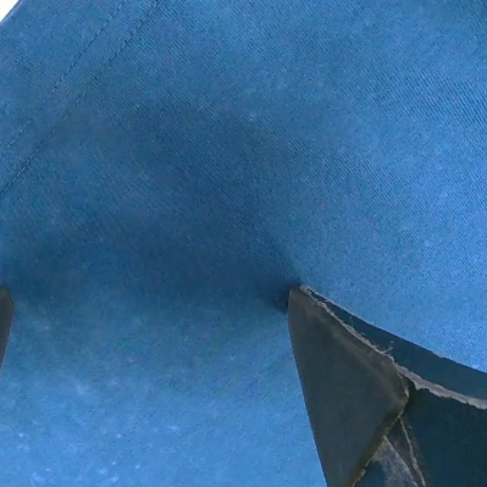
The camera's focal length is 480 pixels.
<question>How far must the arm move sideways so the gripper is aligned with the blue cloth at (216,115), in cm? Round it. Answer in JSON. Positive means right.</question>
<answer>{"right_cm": 2}</answer>
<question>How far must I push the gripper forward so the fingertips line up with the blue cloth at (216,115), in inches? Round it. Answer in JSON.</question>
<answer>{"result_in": 1}</answer>
